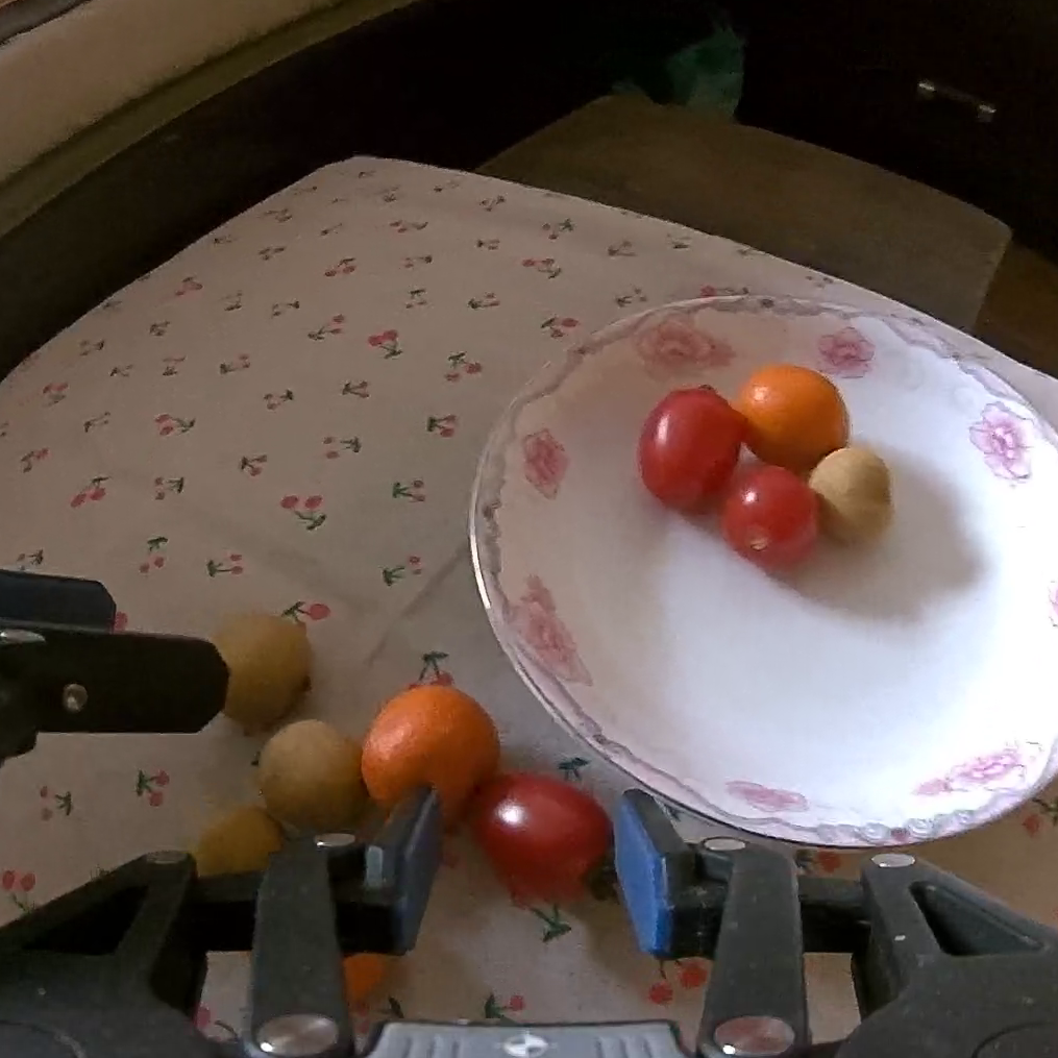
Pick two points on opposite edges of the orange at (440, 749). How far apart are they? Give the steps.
Physical size ~ 3.2 cm
Opposite edges: (364, 737), (499, 759)
Size in pixels = sqrt((499 - 364)**2 + (759 - 737)**2) = 137 px
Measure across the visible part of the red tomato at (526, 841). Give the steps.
Physical size ~ 2.9 cm
Opposite edges: (490, 866), (593, 797)
Size in pixels = sqrt((593 - 490)**2 + (866 - 797)**2) = 124 px
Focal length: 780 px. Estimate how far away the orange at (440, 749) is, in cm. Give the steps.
Distance from the camera = focal length * physical size / size in pixels = 780 * 3.2 / 137 = 18.2 cm
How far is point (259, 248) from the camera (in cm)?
34.6
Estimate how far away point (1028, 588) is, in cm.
19.6
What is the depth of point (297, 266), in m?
0.335
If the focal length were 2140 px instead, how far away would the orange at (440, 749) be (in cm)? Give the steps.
Distance from the camera = focal length * physical size / size in pixels = 2140 * 3.2 / 137 = 50.0 cm
